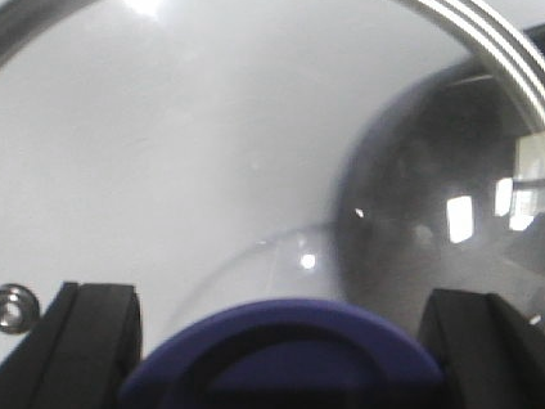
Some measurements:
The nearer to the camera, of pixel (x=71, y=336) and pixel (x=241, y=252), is pixel (x=71, y=336).
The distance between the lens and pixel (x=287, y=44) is 27.0 cm.
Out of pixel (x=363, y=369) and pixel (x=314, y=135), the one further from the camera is pixel (x=314, y=135).
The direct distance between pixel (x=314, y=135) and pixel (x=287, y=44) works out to 4.1 cm.
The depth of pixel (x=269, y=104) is 27.3 cm.
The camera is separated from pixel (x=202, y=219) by 28.0 cm.
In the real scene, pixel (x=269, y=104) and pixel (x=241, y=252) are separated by 6.7 cm, point to point.
